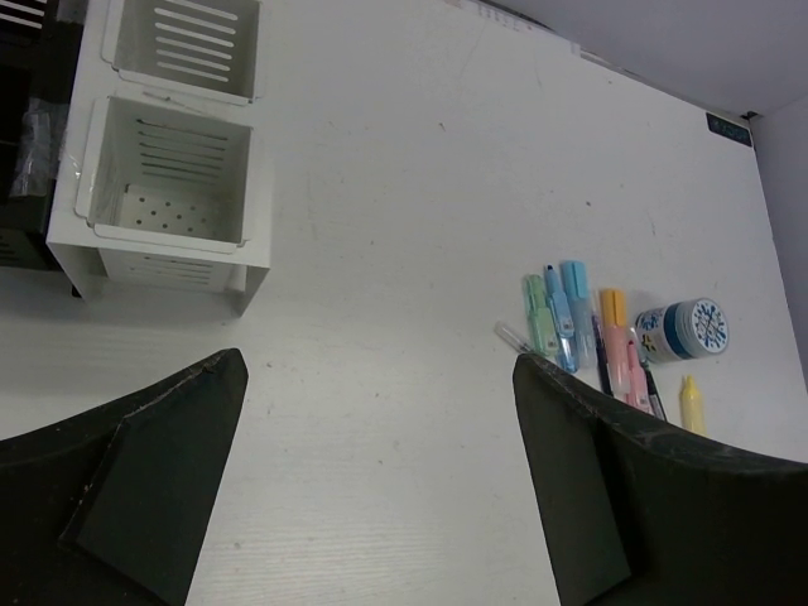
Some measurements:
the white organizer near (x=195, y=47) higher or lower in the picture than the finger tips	higher
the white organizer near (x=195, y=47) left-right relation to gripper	left
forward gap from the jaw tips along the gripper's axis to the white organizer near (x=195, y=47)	28.2 centimetres
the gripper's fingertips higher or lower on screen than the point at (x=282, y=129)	lower
